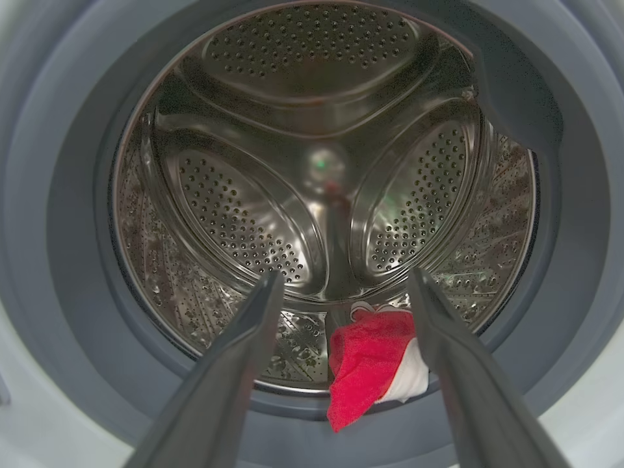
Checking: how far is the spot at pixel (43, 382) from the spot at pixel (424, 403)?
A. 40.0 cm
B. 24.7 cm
B. 24.7 cm

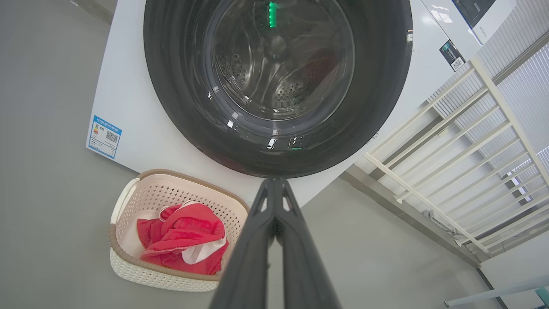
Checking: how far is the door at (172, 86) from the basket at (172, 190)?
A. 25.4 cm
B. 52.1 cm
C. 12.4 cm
A. 25.4 cm

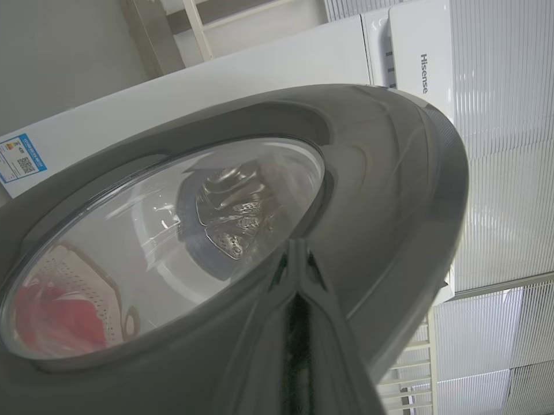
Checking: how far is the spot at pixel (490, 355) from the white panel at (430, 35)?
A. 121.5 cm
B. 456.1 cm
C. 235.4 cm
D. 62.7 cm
C. 235.4 cm

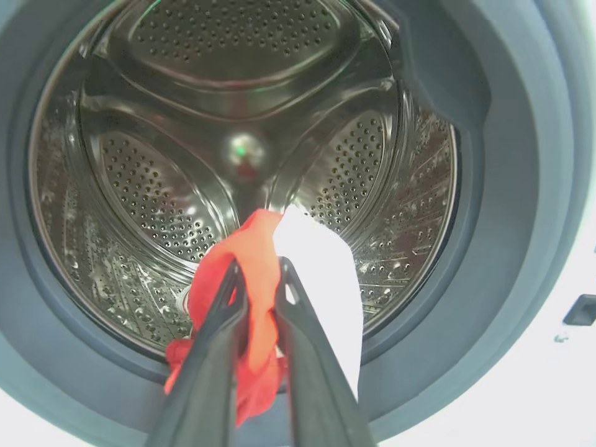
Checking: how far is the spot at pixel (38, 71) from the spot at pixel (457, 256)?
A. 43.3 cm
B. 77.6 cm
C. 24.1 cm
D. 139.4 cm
C. 24.1 cm

